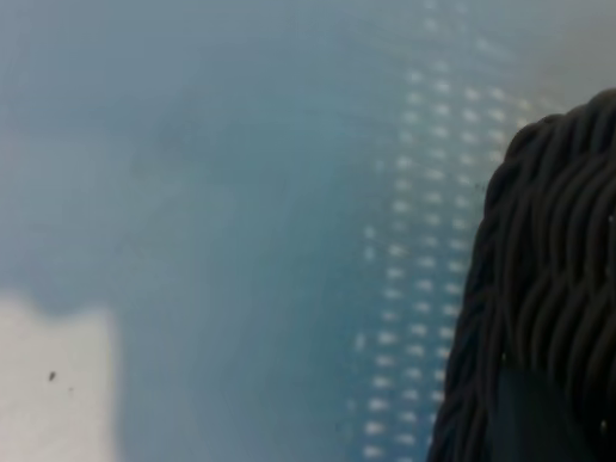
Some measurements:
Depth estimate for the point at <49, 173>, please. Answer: 16.4 centimeters.
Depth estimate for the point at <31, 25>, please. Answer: 15.8 centimeters.
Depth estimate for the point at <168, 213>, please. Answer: 18.0 centimeters.
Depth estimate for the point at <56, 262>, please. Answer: 16.7 centimeters.
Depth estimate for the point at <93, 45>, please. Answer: 16.5 centimeters.
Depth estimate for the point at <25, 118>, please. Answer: 16.0 centimeters.
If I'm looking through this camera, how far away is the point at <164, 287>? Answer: 18.2 centimeters from the camera.
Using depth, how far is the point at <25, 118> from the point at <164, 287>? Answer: It comes to 5.8 centimeters.
